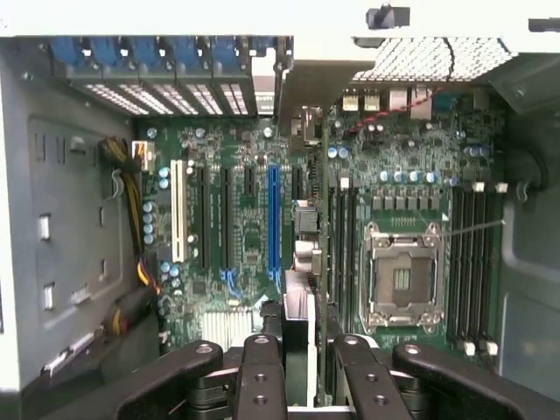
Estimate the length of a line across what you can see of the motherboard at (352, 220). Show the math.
True size ≈ 30.6 cm
Edge pixels: (144, 222), (491, 220)
Size in the image = √((491 - 144)² + (222 - 220)²) = 347 px
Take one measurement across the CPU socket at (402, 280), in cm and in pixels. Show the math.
True size ≈ 8.4 cm
Edge pixels: (402, 234), (402, 325)
Size in the image = 325 - 234 = 91 px
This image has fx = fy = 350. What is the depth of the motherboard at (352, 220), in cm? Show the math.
Distance from the camera = focal length · true size / size in the image = 350 · 30.6 / 347 = 30.9 cm
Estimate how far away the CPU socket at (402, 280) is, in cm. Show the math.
Distance from the camera = focal length · true size / size in the image = 350 · 8.4 / 91 = 32.3 cm
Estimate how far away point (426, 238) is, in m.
0.305
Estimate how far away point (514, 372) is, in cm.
29.7
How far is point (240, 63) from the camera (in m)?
0.188
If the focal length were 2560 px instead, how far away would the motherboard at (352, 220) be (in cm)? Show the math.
Distance from the camera = focal length · true size / size in the image = 2560 · 30.6 / 347 = 225.8 cm
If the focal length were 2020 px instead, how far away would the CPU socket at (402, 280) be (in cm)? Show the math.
Distance from the camera = focal length · true size / size in the image = 2020 · 8.4 / 91 = 186.5 cm
